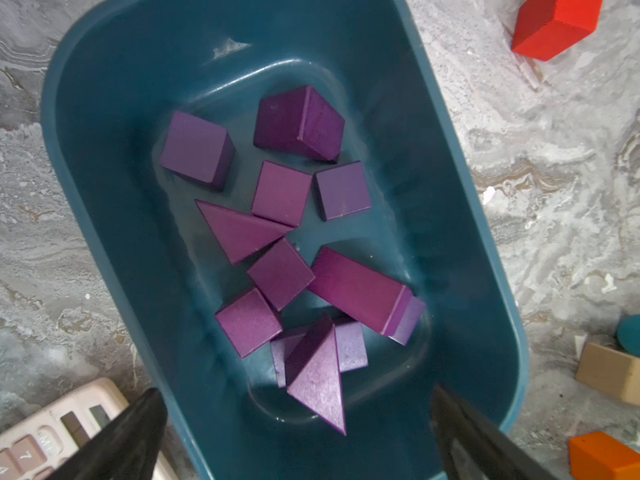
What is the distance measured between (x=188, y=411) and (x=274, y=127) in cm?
14.6

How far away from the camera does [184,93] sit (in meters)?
0.16

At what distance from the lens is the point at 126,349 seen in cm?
16.5

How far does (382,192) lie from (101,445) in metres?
0.17

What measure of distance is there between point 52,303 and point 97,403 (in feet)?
0.24

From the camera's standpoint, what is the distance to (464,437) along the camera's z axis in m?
0.08

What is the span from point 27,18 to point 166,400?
0.23 metres

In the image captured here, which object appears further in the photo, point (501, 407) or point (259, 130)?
point (259, 130)

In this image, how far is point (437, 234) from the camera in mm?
157

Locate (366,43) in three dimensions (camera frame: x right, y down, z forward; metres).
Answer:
(0.023, -0.095, 0.144)

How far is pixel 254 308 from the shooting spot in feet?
0.48

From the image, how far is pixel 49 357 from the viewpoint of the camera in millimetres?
158

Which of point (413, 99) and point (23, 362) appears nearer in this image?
point (413, 99)

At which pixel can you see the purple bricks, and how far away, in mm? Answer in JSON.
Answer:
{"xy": [196, 155], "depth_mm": 140}

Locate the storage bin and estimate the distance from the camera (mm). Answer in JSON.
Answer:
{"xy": [107, 165], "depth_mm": 126}

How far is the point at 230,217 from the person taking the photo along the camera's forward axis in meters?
0.14

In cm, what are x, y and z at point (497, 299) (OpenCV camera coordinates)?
(8.4, 2.7, 13.5)

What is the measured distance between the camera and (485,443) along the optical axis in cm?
7.1
